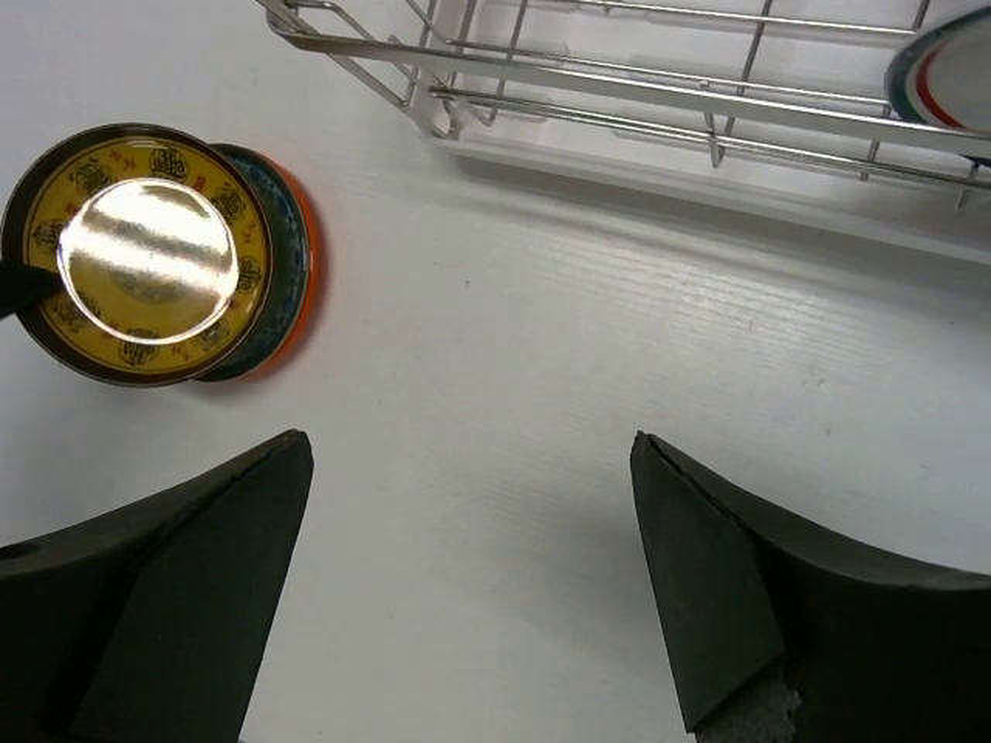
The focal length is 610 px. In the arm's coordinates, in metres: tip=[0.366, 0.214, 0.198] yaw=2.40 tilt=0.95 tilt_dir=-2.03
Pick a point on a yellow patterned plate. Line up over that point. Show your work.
Yellow patterned plate: pixel (104, 155)
Spot straight below the gripper: (613, 416)
Gap right in the image ≈ -0.282 m
Gap up in the image ≈ 0.149 m
Image right, in the arm's axes = (cos(yaw), sin(yaw)) = (cos(2.40), sin(2.40)) = (-0.737, 0.675)
Image up, in the arm's axes = (-sin(yaw), cos(yaw)) = (-0.675, -0.737)
Move = gap right · image right + gap up · image up = -0.282 · (-0.737, 0.675) + 0.149 · (-0.675, -0.737) = (0.107, -0.300) m
Goal = tip + move = (0.366, 0.214) + (0.107, -0.300) = (0.473, -0.086) m
Length of the move = √(0.107² + (-0.300)²) = 0.319 m
Already lined up (within 0.02 m)? 0.319 ≥ 0.02, so no
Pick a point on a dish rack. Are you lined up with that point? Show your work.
Dish rack: pixel (734, 104)
Spot straight below the gripper: (613, 416)
Gap right in the image ≈ 0.060 m
Gap up in the image ≈ 0.094 m
Image right, in the arm's axes = (cos(yaw), sin(yaw)) = (cos(2.40), sin(2.40)) = (-0.737, 0.675)
Image up, in the arm's axes = (-sin(yaw), cos(yaw)) = (-0.675, -0.737)
Move = gap right · image right + gap up · image up = 0.060 · (-0.737, 0.675) + 0.094 · (-0.675, -0.737) = (-0.108, -0.029) m
Goal = tip + move = (0.366, 0.214) + (-0.108, -0.029) = (0.258, 0.185) m
Length of the move = √((-0.108)² + (-0.029)²) = 0.112 m
Lined up (within 0.02 m)? 0.112 ≥ 0.02, so no
